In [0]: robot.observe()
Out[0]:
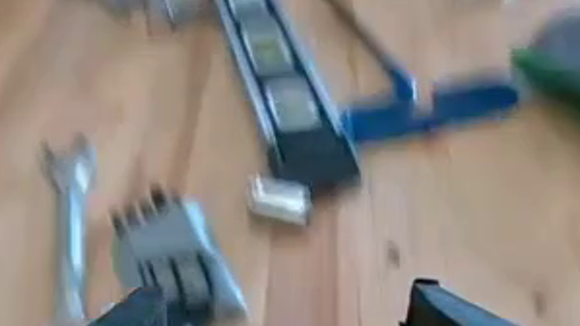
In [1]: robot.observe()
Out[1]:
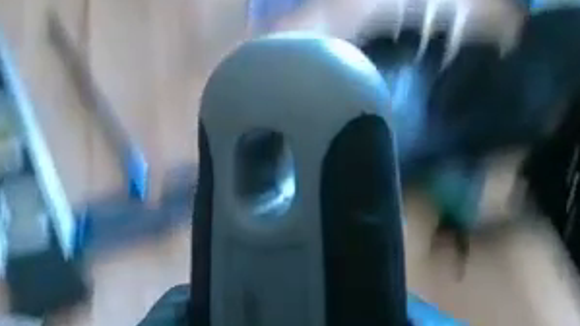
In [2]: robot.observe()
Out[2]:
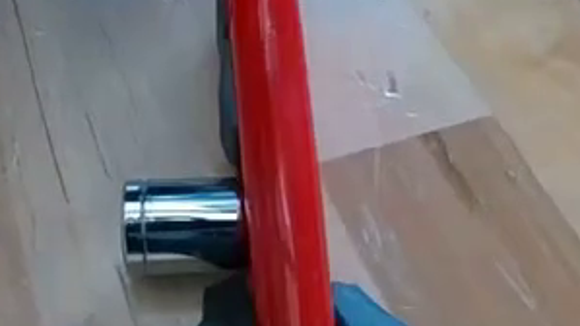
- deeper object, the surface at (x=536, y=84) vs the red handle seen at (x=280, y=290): The surface at (x=536, y=84)
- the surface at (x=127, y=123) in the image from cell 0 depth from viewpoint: 34 cm
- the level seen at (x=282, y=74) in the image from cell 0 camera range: 35 cm
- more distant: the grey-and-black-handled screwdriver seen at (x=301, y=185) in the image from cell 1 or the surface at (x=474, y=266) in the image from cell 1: The surface at (x=474, y=266) in the image from cell 1
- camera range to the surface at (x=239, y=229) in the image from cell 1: 8 cm
